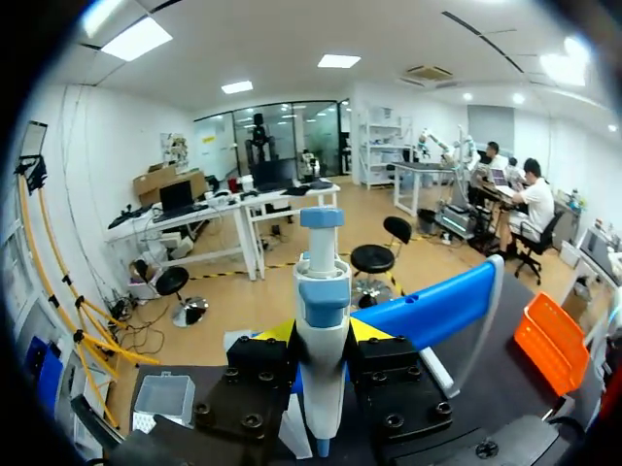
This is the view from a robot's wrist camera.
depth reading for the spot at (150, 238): 198 cm
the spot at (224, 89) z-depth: 298 cm
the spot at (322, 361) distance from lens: 9 cm
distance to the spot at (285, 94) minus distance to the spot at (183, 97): 164 cm
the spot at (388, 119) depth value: 377 cm
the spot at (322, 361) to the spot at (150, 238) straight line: 290 cm
